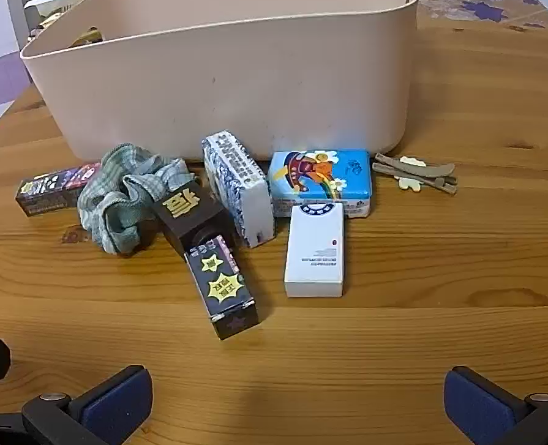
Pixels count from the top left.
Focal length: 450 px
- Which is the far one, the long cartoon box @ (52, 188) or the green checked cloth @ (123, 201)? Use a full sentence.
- Depth comparison of the long cartoon box @ (52, 188) and the green checked cloth @ (123, 201): the farther is the long cartoon box.
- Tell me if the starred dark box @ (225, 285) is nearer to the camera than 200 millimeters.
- no
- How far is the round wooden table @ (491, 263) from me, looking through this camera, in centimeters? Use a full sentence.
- The distance between the lens and the round wooden table @ (491, 263) is 24.9 centimeters.
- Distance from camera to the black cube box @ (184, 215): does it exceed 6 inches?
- yes
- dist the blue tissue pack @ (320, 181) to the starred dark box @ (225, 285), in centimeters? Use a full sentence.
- From the blue tissue pack @ (320, 181) to the starred dark box @ (225, 285) it is 9.3 centimeters.
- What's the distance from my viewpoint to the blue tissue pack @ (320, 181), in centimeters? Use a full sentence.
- The blue tissue pack @ (320, 181) has a depth from the camera of 28.5 centimeters.
